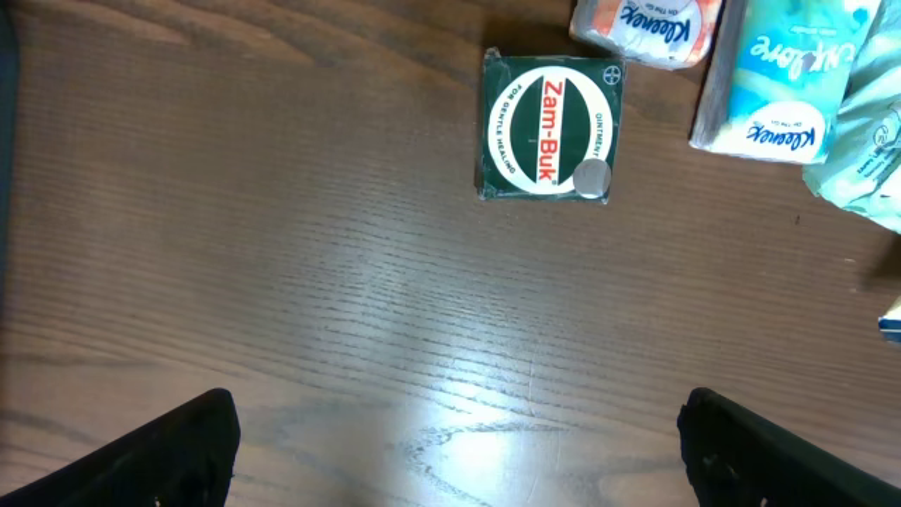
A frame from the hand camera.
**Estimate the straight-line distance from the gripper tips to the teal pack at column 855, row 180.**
around 21.6 cm

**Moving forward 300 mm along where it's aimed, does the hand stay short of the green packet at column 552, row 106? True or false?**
false

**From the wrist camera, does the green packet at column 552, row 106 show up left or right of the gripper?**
right

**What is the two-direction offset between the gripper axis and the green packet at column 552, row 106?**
4.3 cm right; 4.2 cm up

